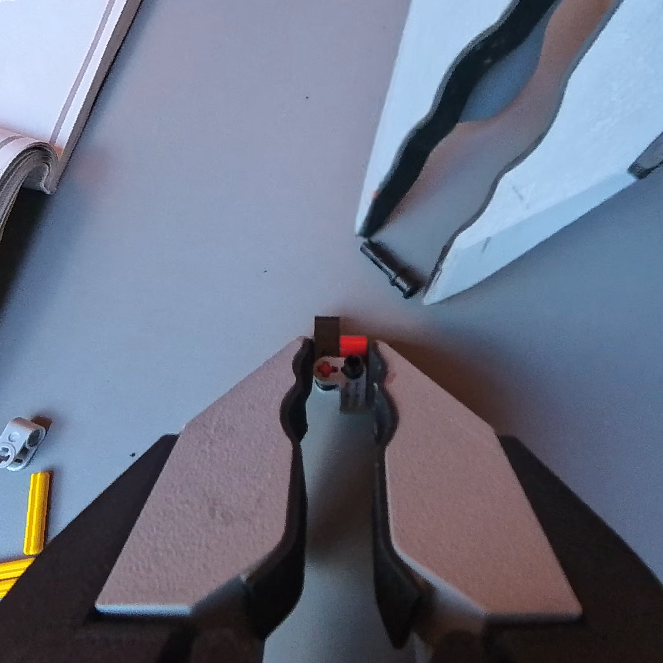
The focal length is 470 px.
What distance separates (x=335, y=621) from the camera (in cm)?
12.6

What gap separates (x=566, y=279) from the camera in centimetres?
16.3

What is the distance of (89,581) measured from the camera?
64 millimetres

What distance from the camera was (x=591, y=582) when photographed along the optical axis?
0.204ft

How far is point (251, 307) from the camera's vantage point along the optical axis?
161 millimetres

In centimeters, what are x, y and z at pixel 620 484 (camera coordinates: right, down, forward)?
(9.0, 4.9, 13.8)

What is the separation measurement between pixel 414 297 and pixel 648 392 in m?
0.08

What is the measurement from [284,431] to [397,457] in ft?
0.08

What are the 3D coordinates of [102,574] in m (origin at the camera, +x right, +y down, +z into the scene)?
(-0.033, 0.036, 0.065)

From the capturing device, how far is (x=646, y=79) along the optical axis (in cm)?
10.5

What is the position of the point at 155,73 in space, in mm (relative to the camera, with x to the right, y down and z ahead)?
(-67, -95, 195)

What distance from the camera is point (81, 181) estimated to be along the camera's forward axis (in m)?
0.18

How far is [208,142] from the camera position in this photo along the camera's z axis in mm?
184

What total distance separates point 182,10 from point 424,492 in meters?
0.21

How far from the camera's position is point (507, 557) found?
2.60 inches
